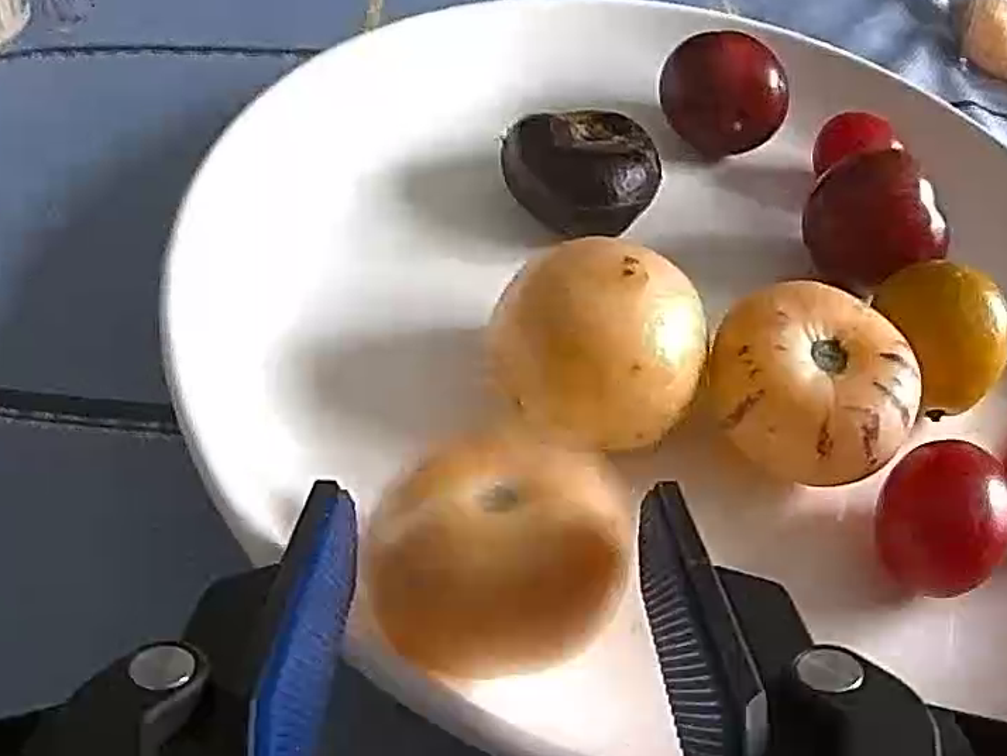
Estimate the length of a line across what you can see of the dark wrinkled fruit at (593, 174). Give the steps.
Real size ~ 4.2 cm
Edges: (504, 174), (660, 174)
Size in the image = 660 - 504 = 156 px
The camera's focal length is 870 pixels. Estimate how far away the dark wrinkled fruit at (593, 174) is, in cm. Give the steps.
Distance from the camera = focal length * real size / size in the image = 870 * 4.2 / 156 = 23.4 cm
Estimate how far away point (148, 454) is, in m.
0.177
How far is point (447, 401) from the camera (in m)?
0.190
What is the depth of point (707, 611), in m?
0.089
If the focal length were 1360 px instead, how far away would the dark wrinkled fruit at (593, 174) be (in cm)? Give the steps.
Distance from the camera = focal length * real size / size in the image = 1360 * 4.2 / 156 = 36.6 cm
